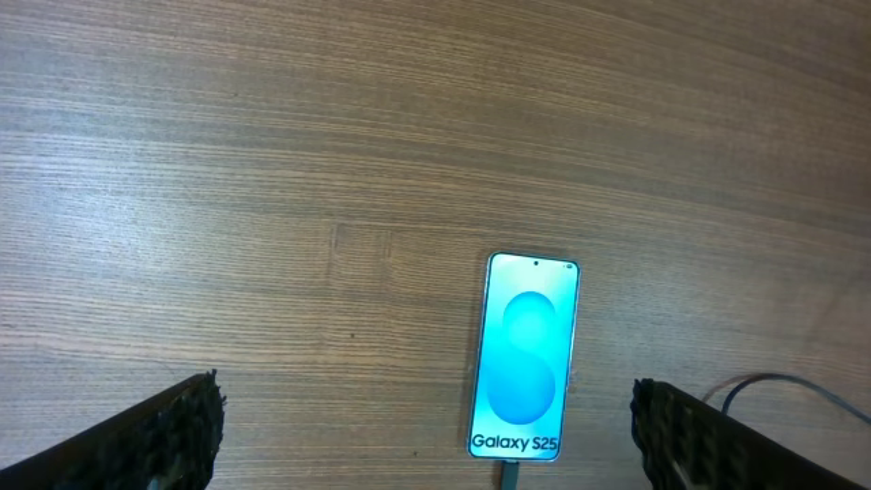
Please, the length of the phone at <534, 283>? About 5.7 inches.
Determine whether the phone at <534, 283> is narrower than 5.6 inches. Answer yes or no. Yes.
